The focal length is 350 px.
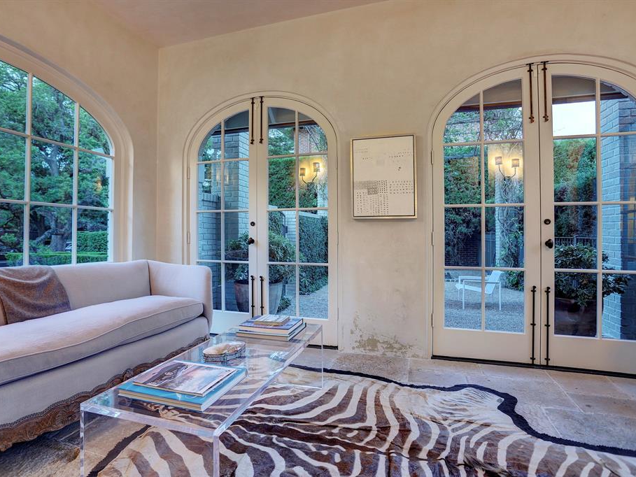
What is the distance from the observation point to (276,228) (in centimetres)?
327

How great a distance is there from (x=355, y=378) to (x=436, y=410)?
61 centimetres

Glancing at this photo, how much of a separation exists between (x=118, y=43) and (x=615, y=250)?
14.5 feet

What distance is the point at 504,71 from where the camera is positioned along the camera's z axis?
279 centimetres

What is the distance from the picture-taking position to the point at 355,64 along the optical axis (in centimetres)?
305

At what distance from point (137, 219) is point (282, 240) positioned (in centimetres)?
145

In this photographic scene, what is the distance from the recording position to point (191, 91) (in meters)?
3.53

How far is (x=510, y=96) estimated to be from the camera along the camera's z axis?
281 centimetres

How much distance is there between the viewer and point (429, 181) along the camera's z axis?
2888 millimetres

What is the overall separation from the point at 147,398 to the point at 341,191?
2.25 m

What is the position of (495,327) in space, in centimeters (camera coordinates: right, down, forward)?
(138, 69, 279)

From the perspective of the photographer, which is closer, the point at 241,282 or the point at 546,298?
the point at 546,298

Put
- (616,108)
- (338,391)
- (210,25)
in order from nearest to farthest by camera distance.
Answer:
1. (338,391)
2. (616,108)
3. (210,25)

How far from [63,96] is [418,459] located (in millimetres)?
3514

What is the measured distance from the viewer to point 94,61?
116 inches

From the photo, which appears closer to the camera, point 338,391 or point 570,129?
point 338,391

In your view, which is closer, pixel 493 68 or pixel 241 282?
pixel 493 68

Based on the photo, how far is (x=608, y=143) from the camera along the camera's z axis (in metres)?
2.64

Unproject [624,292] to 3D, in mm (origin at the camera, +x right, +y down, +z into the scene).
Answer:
(2185, 383, 2599)

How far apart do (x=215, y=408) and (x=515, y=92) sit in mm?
3020

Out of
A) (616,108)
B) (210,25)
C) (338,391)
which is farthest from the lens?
(210,25)

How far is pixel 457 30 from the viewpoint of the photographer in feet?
9.33

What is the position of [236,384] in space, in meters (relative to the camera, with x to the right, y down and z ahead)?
(-0.32, 0.56, 1.34)
